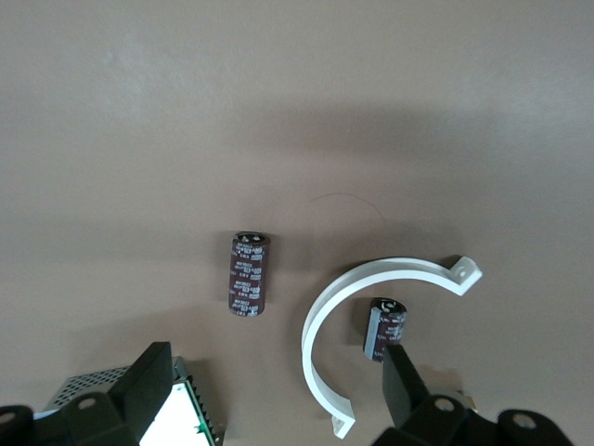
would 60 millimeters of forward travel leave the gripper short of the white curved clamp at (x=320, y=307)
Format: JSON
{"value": true}
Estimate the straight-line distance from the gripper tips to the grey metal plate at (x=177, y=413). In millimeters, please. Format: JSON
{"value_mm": 185}
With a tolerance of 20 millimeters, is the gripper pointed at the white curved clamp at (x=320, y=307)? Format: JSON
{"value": false}
